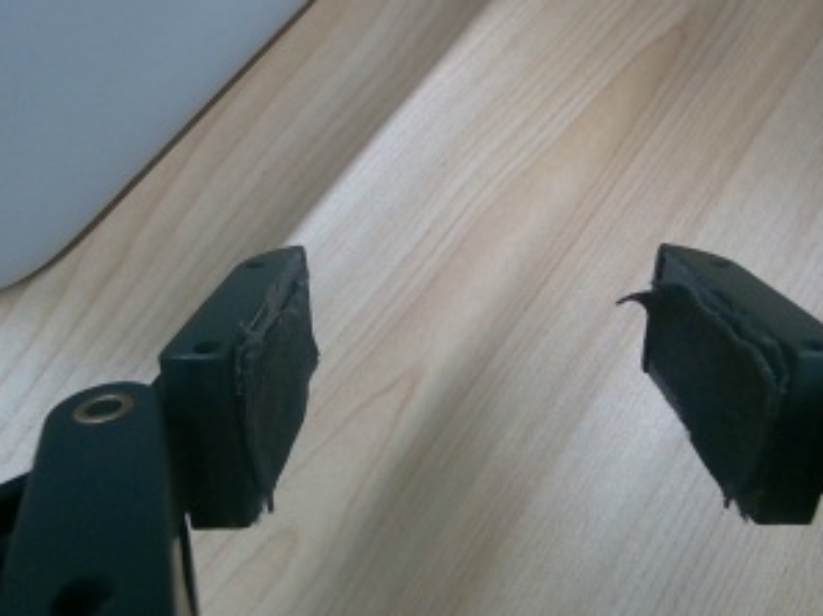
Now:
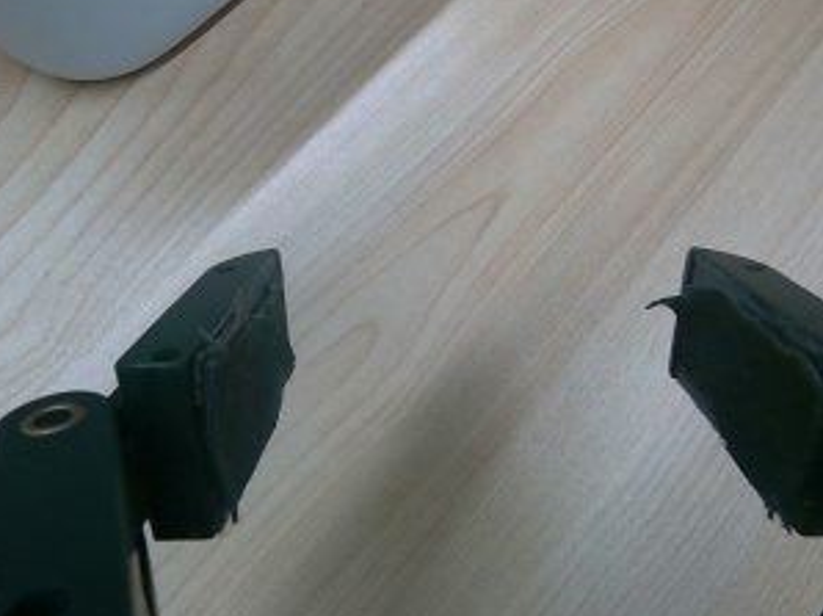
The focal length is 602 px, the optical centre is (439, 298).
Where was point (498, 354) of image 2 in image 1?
[424, 550]
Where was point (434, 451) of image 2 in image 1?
out of view
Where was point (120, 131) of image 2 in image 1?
[15, 341]
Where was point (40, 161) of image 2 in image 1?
out of view
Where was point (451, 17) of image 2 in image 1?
[355, 179]
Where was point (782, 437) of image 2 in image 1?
on the gripper
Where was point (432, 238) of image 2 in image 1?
[347, 427]
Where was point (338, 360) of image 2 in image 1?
[255, 575]
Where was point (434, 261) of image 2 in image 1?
[351, 452]
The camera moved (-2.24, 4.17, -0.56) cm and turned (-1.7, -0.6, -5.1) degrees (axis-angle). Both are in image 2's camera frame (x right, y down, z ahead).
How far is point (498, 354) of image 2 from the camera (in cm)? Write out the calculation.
Match in image 1: (424, 550)
Lens distortion: small
Corrected for the turn = (424, 550) rotated by (1.7, 0.6, 5.1) degrees = (409, 527)
Disparity in y = 527 - 354 = 173 px
Pixels from centre = 527 - 298 = 229 px
Depth = (focal length * move down - pixels from centre * move ahead) / disparity = (602 * 4.17 - 229 * (-0.56)) / 173 = (2510.34 - (-128.24)) / 173 = 2638.58 / 173 = 15.3 cm
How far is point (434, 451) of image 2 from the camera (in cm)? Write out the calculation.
Match in image 1: out of view, so can't triangulate
Depth ~ 14.5 cm
